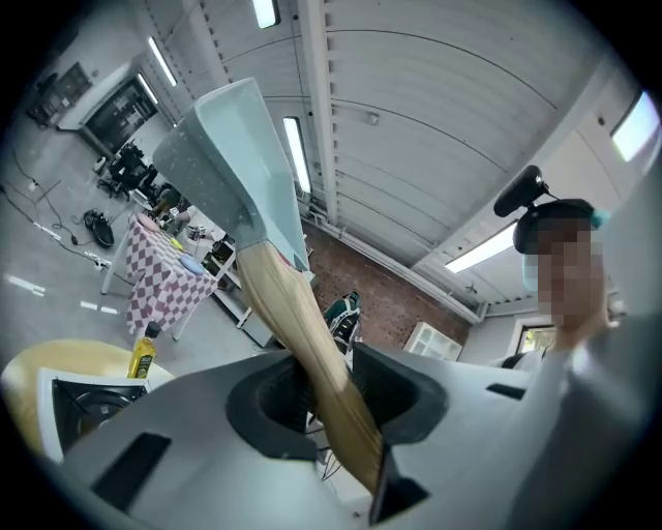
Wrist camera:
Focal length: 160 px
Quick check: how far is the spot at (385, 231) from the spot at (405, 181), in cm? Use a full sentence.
The spot at (385, 231) and the spot at (405, 181) are 115.7 centimeters apart.

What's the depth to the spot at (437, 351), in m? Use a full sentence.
The z-distance from the camera to the spot at (437, 351) is 2.480 meters.

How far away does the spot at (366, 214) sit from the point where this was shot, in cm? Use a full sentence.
Along the camera's viewing axis, the spot at (366, 214) is 264.1 centimeters out.

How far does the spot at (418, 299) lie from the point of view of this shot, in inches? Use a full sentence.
The spot at (418, 299) lies at roughly 108.0 inches from the camera.

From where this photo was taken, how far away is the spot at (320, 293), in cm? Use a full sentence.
The range from the camera to the spot at (320, 293) is 289.6 centimeters.

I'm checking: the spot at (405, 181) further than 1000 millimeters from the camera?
Yes.

